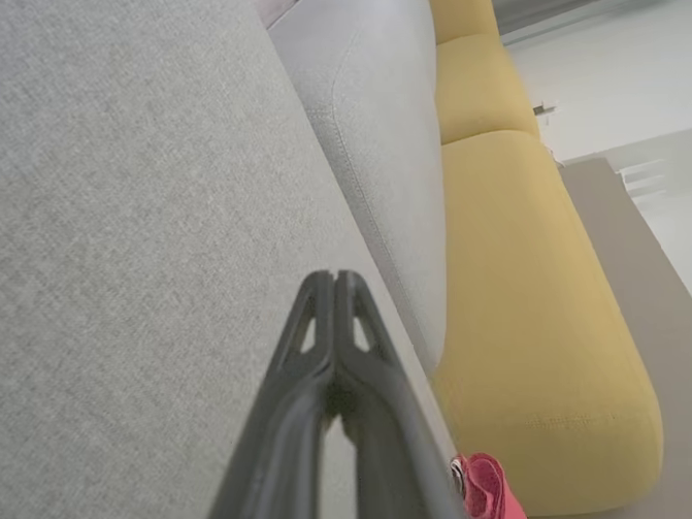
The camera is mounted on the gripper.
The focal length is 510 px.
depth to the surface at 465,109	185.5 cm.
nearer the camera, the surface at 564,342 or the surface at 73,163	The surface at 73,163.
depth offset the surface at 557,60 relative to the surface at 487,505	227.1 cm.
range the surface at 73,163 to the surface at 90,305	4.8 cm.
range delta the surface at 608,38 minus the surface at 90,305	260.4 cm.
line length the surface at 557,60 to the surface at 564,342	239.3 cm.
